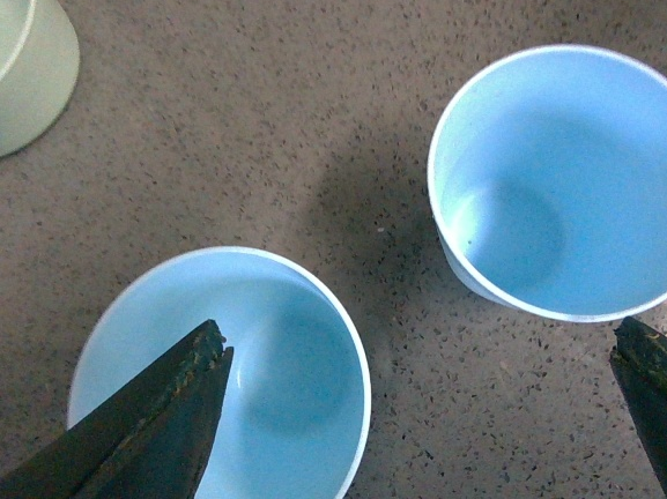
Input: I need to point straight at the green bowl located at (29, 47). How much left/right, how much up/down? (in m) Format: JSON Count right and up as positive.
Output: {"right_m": -0.156, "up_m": 0.038}
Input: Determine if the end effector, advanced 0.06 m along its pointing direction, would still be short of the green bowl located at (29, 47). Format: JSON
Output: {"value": true}
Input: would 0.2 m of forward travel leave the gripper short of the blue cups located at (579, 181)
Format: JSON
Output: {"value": false}
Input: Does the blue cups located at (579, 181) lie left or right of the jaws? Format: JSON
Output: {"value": "right"}
